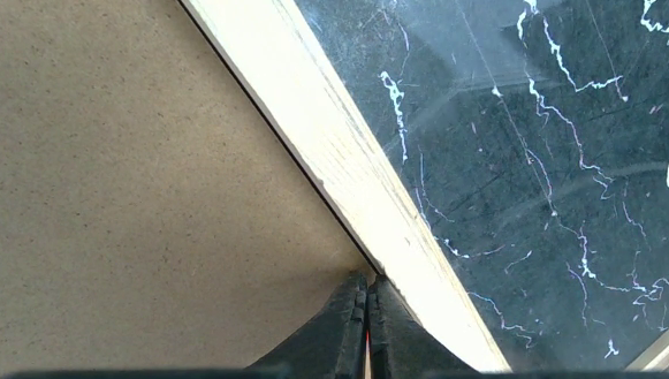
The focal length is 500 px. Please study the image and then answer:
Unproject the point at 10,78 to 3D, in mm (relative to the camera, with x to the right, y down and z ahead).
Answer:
(-62, -21, 101)

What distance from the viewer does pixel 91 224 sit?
116 millimetres

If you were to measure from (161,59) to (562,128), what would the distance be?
12.7cm

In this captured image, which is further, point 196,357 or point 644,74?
point 644,74

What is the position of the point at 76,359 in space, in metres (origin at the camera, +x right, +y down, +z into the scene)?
(-0.065, 0.043, 0.127)

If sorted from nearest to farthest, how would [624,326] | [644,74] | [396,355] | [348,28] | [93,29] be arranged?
[396,355] → [93,29] → [348,28] → [644,74] → [624,326]

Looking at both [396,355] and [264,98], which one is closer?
[396,355]

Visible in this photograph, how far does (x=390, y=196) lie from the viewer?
5.48 inches

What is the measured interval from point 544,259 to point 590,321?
0.189 feet

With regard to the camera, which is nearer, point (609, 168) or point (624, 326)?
point (609, 168)

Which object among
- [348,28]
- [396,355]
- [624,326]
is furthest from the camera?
[624,326]

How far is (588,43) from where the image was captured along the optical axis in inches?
6.13

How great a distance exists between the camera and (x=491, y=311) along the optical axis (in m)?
0.187

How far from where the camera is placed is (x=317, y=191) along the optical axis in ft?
0.442

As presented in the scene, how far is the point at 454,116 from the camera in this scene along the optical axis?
147 millimetres

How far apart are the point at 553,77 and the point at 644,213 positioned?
0.296 ft

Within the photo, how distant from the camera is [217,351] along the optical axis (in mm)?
141

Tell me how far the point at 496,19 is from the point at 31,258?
0.432 feet

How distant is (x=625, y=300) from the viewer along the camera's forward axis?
0.222 metres

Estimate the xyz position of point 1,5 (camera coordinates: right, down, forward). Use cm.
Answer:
(-6.0, -3.3, 9.7)

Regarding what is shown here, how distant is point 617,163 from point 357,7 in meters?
0.123

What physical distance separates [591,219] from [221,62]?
6.01 inches

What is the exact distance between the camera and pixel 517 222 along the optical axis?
0.174 meters
